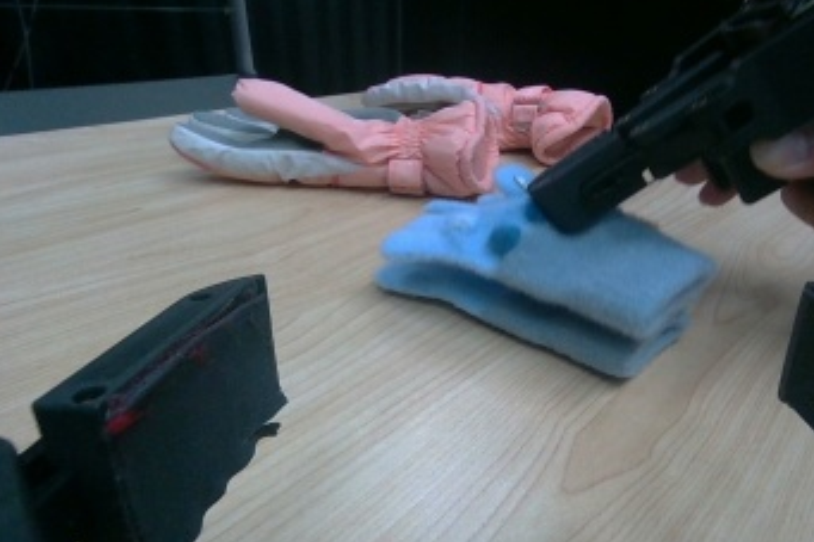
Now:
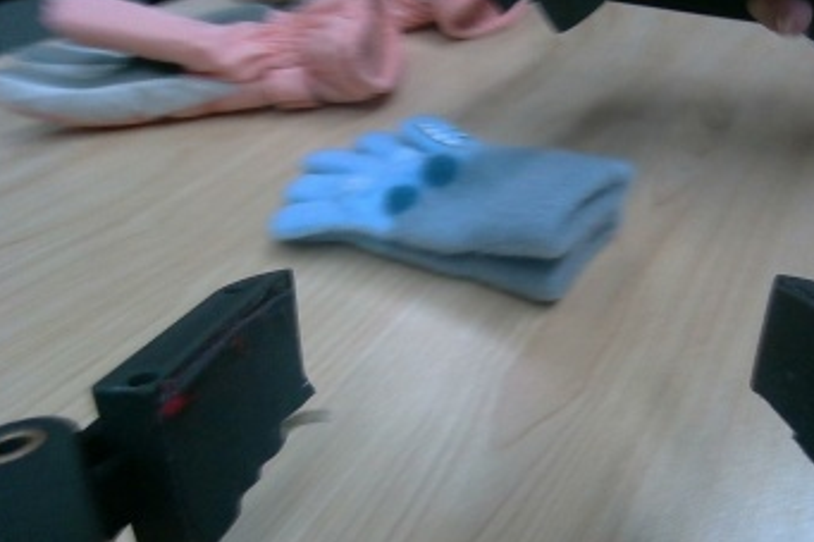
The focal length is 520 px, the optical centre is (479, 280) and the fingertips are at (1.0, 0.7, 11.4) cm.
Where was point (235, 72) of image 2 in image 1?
[365, 156]
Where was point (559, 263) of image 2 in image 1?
[636, 347]
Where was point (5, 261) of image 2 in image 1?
[151, 267]
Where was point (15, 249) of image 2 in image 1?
[160, 259]
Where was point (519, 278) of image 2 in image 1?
[596, 352]
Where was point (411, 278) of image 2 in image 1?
[495, 342]
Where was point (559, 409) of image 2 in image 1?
[624, 472]
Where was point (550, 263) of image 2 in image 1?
[629, 343]
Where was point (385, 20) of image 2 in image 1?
[490, 139]
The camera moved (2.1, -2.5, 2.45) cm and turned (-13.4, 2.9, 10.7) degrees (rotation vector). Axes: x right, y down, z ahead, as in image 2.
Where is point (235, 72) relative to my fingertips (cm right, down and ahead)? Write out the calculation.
Same point in image 1: (365, 156)
Lens distortion: small
Without the rotation = (365, 156) rotated by (13.4, -2.9, -10.7) degrees = (291, 44)
Parallax in x = 291 - 235 = 56 px
Pixels from centre = 291 - 479 = -188 px
Depth = (focal length * move right - pixels from centre * move ahead) / parallax = (520 * 2.1 - (-188) * 2.45) / 56 = (1092 - (-460.6)) / 56 = 1552.6 / 56 = 27.7 cm
Right of the camera ≈ -13.2 cm
Down from the camera ≈ -11.1 cm
Offset = (right, down, depth) - fingertips = (-13.2, -11.1, 27.7) - (1.0, 0.7, 11.4) = (-14.2, -11.8, 16.3) cm
If I closed now, would that point be between the fingertips? no
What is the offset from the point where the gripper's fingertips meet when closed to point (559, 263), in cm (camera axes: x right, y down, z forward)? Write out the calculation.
Same point in image 1: (636, 347)
Lens distortion: small
Without the rotation = (636, 347) rotated by (13.4, -2.9, -10.7) degrees = (607, 198)
Parallax in y = 198 - 263 = -65 px
Pixels from centre = 198 - 280 = -82 px
Depth = (focal length * move down - pixels from centre * move ahead) / parallax = (520 * (-2.5) - (-82) * 2.45) / (-65) = (-1300 - (-200.9)) / (-65) = -1099.1 / (-65) = 16.9 cm
Right of the camera = (x - centre x) * depth / focal length = (559 - 479) * 16.9 / 520 = 2.6 cm
Down from the camera = (y - centre y) * depth / focal length = (263 - 280) * 16.9 / 520 = -0.6 cm
Offset = (right, down, depth) - fingertips = (2.6, -0.6, 16.9) - (1.0, 0.7, 11.4) = (1.6, -1.3, 5.5) cm
If I closed now, would that point be between the fingertips? no
